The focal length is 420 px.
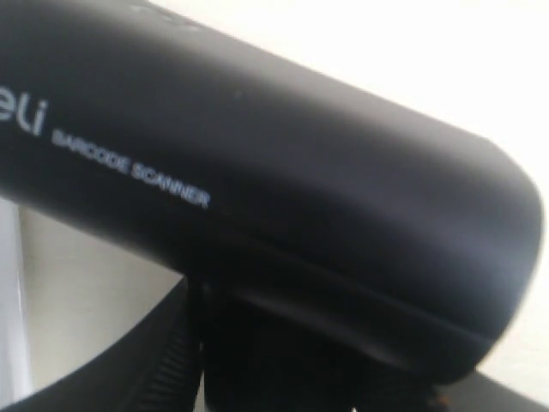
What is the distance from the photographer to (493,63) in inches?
5.40

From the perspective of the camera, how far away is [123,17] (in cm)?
6.7

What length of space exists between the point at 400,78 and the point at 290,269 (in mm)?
101

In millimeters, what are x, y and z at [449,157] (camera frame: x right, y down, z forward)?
(27, -5, 65)

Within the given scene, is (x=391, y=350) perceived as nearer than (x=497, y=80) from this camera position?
Yes

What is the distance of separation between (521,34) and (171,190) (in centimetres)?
12.9

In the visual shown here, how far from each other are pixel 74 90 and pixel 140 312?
121mm

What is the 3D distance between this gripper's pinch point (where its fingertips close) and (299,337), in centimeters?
3.8

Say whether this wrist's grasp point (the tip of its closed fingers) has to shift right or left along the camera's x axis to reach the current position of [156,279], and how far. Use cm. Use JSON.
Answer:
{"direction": "left", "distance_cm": 4.6}

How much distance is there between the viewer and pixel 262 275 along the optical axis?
6.3 cm

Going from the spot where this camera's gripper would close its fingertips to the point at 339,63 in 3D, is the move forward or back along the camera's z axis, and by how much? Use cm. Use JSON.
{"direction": "forward", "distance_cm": 2.2}

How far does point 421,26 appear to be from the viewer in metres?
0.138

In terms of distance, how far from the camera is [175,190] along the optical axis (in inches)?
2.37

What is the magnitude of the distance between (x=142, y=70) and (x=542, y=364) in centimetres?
16.3

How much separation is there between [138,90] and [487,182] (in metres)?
0.053

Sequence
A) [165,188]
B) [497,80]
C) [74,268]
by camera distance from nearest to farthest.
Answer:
[165,188]
[497,80]
[74,268]

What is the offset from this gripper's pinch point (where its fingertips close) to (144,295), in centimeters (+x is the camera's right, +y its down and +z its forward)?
(-5.0, 0.7, 4.1)

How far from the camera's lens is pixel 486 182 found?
0.211 ft

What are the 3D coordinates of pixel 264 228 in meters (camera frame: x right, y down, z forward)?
(-0.001, 0.006, 0.060)

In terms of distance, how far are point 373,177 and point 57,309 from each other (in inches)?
6.00

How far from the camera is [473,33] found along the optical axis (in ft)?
0.448

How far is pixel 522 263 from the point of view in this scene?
0.061 meters

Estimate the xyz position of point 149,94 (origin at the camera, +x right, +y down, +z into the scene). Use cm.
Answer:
(-1.8, -1.3, 6.0)

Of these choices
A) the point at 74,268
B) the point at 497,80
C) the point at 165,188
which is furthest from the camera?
the point at 74,268

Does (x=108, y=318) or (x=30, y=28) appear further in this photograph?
(x=108, y=318)

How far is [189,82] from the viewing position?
62mm
